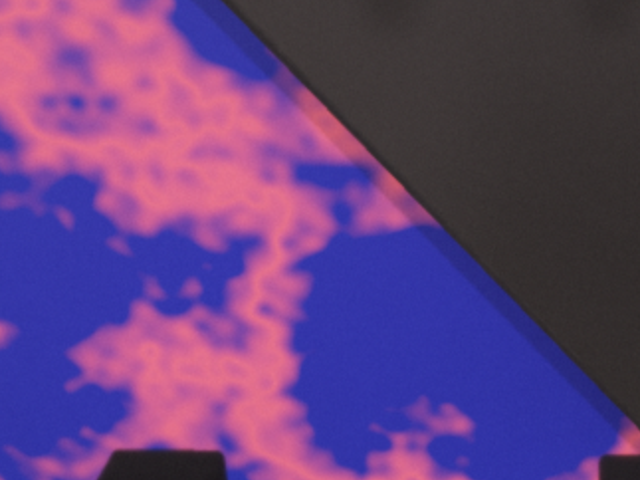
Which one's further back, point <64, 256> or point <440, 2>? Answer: Point <64, 256> is more distant.
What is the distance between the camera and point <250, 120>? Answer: It's 20.3 cm away.
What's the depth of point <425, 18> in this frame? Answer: Around 18.2 cm.
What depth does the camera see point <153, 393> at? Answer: Depth: 23.0 cm.
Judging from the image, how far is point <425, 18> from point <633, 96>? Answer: Estimated: 3.0 cm.
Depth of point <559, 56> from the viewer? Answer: I'd say 18.2 cm.
